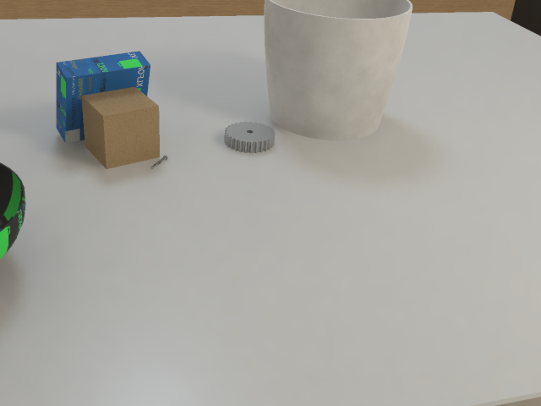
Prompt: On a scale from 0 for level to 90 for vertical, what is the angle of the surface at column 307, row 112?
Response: 81°

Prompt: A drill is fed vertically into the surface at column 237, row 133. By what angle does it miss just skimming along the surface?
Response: 90°

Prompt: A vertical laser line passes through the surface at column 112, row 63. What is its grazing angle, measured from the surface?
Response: 75°

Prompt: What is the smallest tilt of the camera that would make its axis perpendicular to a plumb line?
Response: 30°

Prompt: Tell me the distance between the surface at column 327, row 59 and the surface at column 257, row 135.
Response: 4.1 inches

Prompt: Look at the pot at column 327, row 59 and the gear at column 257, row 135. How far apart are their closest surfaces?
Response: 1.0 inches

